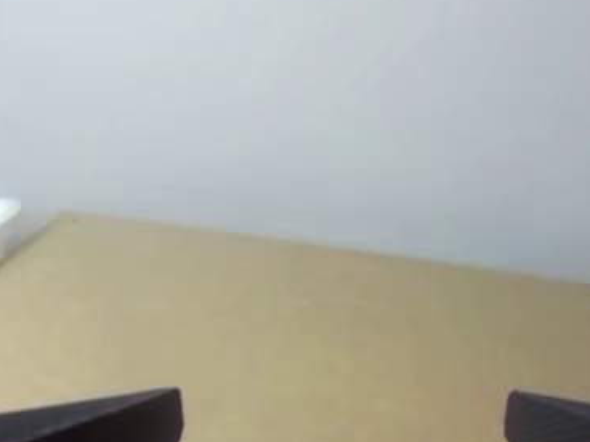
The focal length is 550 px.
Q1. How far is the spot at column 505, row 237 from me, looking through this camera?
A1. 0.660 m

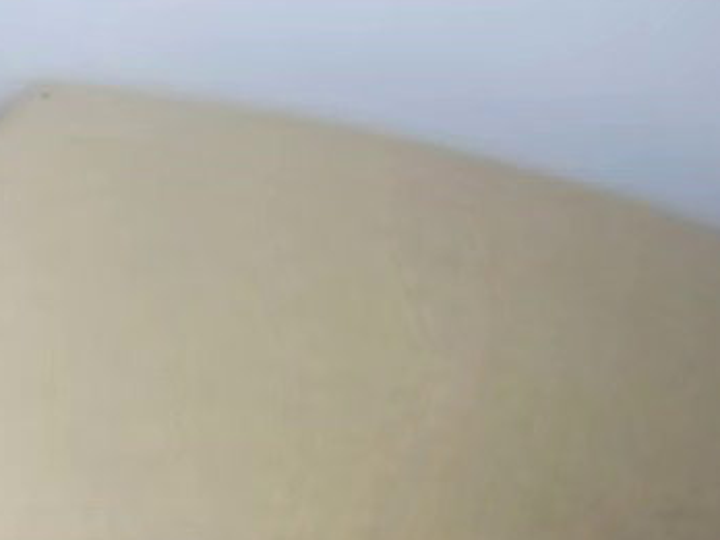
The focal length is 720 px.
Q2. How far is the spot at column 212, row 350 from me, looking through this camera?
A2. 0.321 m

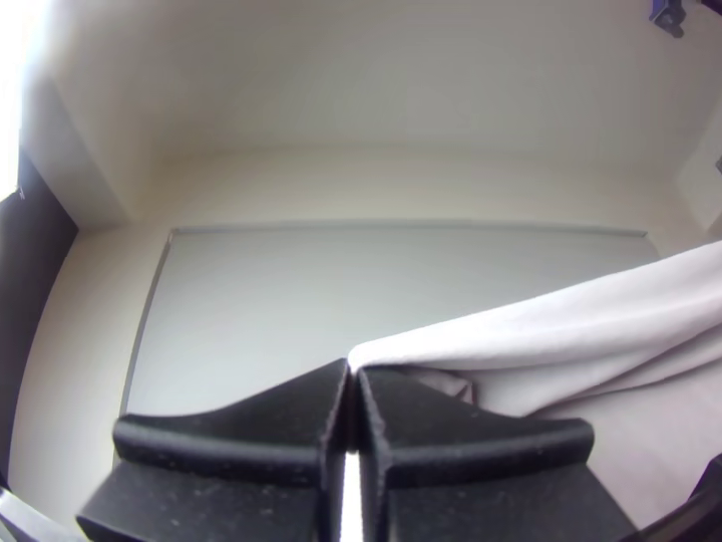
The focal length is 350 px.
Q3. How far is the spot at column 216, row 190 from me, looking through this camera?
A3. 1.255 m

